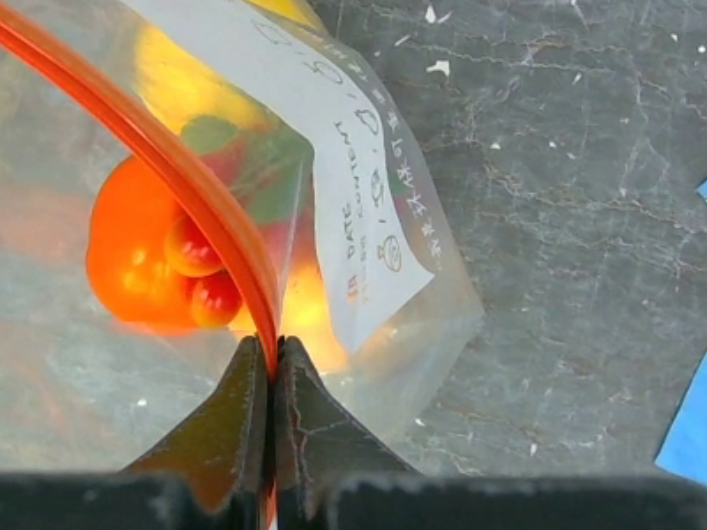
Q1. Determine the distance from the surface at (50, 131) to the surface at (483, 363). Give it in m. Reply in plain English.
A1. Looks like 0.249 m.

Q2. distance the surface at (630, 368) and the surface at (524, 380)
Give it in m. Reply in plain English.
A2. It comes to 0.052 m.

Q3. What distance separates the surface at (50, 131) from the camera (m)? Reply in plain English.
A3. 0.335 m from the camera.

Q4. How far does the camera sit from the surface at (483, 363) (m)? Reply in plain English.
A4. Depth: 0.359 m.

Q5. Let me know the depth of the surface at (524, 380). Give it in m. Reply in plain English.
A5. 0.360 m or so.

Q6. dist the surface at (596, 89) to the surface at (555, 377) (m)? Reply in plain English.
A6. I'd say 0.142 m.

